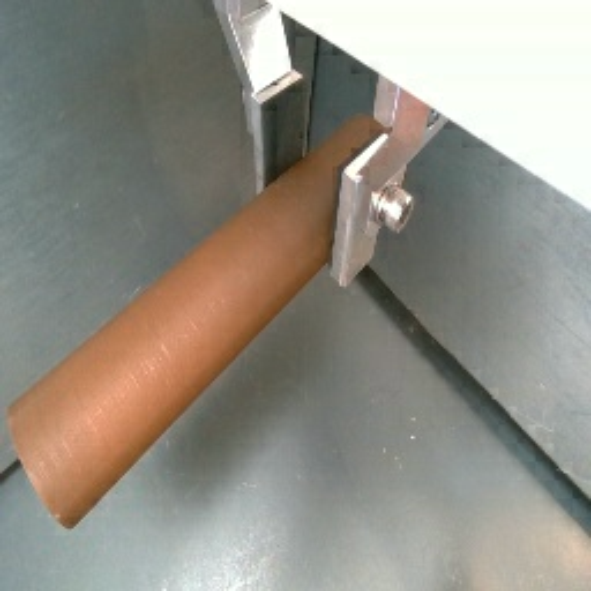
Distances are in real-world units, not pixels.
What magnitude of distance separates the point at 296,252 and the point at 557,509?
17.3cm

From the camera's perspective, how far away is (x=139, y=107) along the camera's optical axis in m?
0.20

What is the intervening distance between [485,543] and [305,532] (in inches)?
3.53

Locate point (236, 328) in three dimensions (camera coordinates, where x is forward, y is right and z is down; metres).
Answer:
(0.120, -0.017, 0.008)

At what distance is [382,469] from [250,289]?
0.389ft

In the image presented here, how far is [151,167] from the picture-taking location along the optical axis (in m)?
0.20

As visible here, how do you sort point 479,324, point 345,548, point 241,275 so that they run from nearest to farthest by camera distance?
point 241,275
point 345,548
point 479,324

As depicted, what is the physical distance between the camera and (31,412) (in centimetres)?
9.8

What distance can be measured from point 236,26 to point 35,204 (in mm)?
129

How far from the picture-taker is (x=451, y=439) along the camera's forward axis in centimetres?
19.9

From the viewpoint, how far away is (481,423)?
0.20 metres

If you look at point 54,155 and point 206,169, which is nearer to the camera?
point 54,155

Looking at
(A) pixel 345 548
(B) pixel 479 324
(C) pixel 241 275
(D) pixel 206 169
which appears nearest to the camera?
(C) pixel 241 275

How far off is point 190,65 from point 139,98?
0.03 m

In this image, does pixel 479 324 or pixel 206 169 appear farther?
pixel 206 169

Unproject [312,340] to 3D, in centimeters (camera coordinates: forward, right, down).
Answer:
(22.4, 1.5, 2.0)

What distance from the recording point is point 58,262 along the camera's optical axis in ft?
0.62

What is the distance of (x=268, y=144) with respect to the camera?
140mm

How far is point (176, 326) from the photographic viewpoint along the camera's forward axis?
0.366 feet

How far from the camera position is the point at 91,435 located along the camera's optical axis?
9.8 cm

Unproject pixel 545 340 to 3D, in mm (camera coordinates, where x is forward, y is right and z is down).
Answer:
(184, 132, 16)

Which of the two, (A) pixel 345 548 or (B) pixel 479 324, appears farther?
(B) pixel 479 324

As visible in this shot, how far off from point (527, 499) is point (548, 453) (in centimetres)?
2.1
